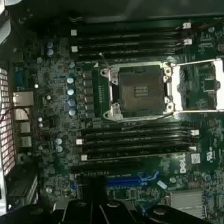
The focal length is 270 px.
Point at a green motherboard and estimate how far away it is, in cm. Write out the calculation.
Pixel: (145, 111)
Edges: (127, 23), (137, 206)
Size in the image = √((137 - 127)² + (206 - 23)²) = 183 px
Real size ≈ 24.2 cm
Depth = focal length · real size / size in the image = 270 · 24.2 / 183 = 35.7 cm
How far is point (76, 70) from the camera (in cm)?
34.8
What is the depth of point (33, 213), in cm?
10.1
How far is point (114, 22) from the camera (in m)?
0.346
